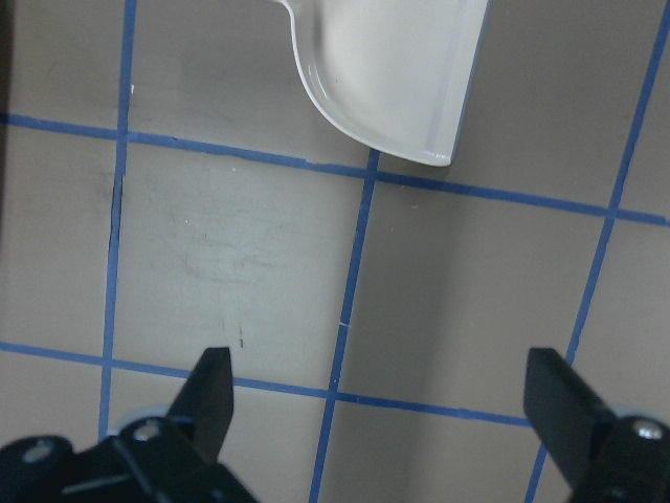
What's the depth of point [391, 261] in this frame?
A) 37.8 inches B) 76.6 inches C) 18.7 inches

C) 18.7 inches

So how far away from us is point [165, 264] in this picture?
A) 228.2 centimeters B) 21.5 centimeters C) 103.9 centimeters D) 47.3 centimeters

D) 47.3 centimeters

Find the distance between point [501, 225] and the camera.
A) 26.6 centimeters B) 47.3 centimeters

B) 47.3 centimeters

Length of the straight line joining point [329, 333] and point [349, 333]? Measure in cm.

2.0 centimeters

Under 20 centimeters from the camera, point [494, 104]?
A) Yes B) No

B) No

